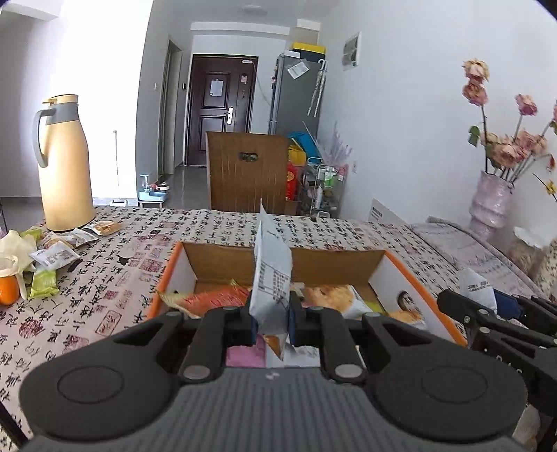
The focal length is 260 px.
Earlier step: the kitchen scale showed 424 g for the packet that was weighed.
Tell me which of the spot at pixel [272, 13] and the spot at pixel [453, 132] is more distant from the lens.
the spot at pixel [272, 13]
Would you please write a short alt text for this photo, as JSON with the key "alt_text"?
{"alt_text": "A black robotic gripper reaching over an open box of assorted items on a patterned tablecloth, with a doorway in the background"}
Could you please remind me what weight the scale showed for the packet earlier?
424 g
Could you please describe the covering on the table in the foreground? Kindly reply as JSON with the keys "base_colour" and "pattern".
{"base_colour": "white", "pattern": "small dark floral or leafy motifs"}
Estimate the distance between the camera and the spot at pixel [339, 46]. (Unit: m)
roughly 2.10 metres
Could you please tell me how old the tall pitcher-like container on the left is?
Sorry, the photo can't show its age.
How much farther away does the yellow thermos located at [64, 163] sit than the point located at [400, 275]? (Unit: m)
roughly 0.06 metres
